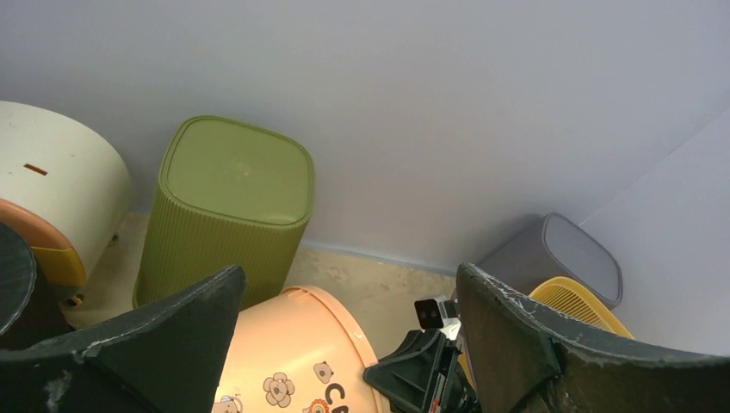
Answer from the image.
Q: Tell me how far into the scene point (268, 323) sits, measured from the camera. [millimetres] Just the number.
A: 389
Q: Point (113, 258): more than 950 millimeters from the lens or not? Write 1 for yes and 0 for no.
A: 0
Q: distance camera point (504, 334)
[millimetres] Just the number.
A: 101
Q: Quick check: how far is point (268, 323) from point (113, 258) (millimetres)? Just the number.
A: 439
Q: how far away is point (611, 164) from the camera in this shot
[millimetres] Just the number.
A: 794
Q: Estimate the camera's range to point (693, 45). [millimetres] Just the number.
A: 604
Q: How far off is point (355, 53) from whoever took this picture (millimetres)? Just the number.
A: 554
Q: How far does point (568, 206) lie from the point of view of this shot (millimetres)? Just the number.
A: 881
